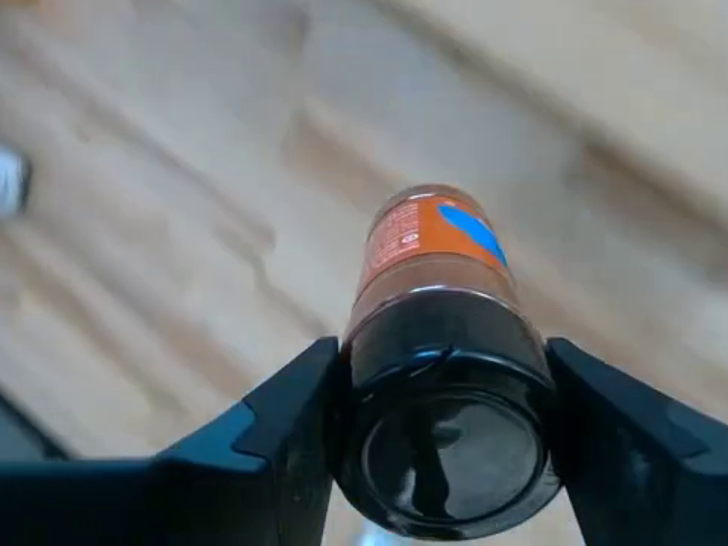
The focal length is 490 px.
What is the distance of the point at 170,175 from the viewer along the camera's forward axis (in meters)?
0.36

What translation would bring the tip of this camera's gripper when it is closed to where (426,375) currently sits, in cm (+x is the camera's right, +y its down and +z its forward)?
(-0.8, -0.2, -2.8)

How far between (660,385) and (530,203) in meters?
0.13

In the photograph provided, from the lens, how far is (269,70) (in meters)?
0.33

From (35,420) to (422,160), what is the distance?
407mm

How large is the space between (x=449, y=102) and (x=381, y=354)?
24.1 centimetres

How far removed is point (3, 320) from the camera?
0.44 m

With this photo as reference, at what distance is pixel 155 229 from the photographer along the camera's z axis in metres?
0.38

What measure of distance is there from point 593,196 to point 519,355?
22.6 centimetres

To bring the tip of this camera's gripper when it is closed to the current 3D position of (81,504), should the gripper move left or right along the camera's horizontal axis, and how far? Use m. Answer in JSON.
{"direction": "left", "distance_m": 0.038}

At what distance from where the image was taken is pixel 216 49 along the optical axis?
0.34 m

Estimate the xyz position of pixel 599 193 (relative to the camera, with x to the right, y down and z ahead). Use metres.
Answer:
(0.135, -0.045, 0.272)

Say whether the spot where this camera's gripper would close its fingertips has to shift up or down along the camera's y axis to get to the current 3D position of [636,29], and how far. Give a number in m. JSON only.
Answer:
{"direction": "up", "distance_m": 0.130}

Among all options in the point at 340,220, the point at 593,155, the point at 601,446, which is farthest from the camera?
the point at 340,220

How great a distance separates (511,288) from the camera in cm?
11.4

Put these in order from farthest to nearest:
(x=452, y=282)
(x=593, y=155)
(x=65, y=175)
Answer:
(x=65, y=175) → (x=593, y=155) → (x=452, y=282)

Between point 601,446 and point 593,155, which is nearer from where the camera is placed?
point 601,446

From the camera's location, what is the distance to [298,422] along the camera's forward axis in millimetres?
69

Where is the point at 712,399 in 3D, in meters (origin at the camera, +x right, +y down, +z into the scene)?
(0.201, 0.073, 0.269)

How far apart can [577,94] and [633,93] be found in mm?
25

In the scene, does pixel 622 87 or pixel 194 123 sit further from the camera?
pixel 194 123

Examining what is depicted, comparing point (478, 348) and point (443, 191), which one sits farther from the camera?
point (443, 191)

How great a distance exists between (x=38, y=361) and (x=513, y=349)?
0.47 metres

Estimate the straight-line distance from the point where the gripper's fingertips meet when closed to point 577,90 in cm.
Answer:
18.2

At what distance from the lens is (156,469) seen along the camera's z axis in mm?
37

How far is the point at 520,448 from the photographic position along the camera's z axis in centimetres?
8.3

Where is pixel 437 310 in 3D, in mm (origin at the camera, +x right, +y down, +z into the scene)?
(14, 7, 91)
